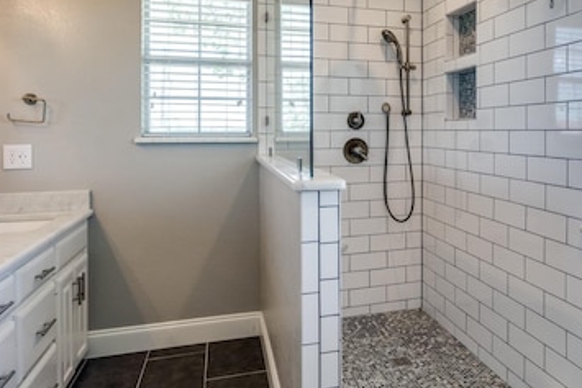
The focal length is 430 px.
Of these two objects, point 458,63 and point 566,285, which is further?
point 458,63

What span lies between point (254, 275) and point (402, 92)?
158cm

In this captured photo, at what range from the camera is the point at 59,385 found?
7.93 ft

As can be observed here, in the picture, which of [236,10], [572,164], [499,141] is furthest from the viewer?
[236,10]

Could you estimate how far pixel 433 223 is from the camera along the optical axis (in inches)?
113

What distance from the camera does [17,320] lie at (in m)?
1.96

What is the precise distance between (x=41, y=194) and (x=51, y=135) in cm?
33

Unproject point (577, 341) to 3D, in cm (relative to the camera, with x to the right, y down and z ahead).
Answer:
(117, 60, 166)

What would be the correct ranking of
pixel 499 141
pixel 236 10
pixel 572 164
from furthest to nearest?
pixel 236 10 > pixel 499 141 > pixel 572 164

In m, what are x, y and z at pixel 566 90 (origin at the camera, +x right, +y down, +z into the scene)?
(1.13, -0.42, 1.56)

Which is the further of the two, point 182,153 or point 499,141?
point 182,153

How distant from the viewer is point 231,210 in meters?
2.93

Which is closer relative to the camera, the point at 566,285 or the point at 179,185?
the point at 566,285

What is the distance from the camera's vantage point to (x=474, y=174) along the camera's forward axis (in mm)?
2314

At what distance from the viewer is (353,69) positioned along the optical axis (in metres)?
2.83

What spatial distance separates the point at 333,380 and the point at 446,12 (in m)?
2.17

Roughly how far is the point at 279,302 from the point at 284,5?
1.45 meters

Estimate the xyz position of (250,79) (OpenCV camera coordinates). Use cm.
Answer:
(-25, -75, 281)

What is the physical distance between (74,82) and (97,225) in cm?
84

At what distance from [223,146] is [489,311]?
1.86m

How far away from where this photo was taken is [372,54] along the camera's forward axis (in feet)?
9.29

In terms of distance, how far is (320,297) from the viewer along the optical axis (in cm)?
148

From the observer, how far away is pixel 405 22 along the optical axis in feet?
9.18
